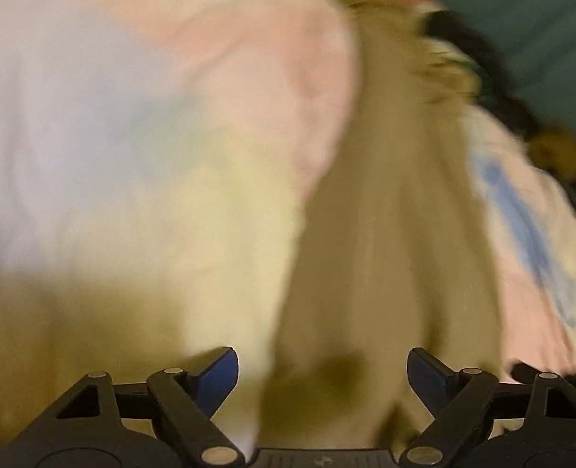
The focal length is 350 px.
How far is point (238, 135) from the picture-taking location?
0.691 ft

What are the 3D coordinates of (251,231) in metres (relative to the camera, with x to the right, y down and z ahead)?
(-0.019, -0.001, 0.187)

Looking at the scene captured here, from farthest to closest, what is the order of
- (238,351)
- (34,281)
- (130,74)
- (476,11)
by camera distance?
(476,11) > (130,74) > (238,351) > (34,281)

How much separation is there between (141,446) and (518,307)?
407mm

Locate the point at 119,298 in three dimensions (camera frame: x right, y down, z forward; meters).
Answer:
(-0.072, 0.025, 0.135)

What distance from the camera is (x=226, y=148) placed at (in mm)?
201

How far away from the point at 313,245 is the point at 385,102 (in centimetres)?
17.3

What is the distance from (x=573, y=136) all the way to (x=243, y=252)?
6.263ft

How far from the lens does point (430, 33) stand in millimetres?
999

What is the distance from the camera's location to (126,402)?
85 millimetres

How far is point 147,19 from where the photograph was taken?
21.4 cm

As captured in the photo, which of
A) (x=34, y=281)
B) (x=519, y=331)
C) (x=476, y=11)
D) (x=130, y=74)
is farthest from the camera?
(x=476, y=11)

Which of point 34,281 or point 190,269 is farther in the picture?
point 190,269

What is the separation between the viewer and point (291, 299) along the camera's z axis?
182mm

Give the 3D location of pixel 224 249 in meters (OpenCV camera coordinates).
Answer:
(-0.032, 0.007, 0.174)

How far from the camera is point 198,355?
145 mm

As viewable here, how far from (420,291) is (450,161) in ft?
0.62

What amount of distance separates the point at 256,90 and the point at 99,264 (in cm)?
16.6

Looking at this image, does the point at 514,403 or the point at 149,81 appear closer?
the point at 514,403

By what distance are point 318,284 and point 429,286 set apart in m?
0.10

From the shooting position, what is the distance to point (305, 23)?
345 mm

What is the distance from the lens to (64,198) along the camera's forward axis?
136mm

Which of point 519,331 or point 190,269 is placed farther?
point 519,331
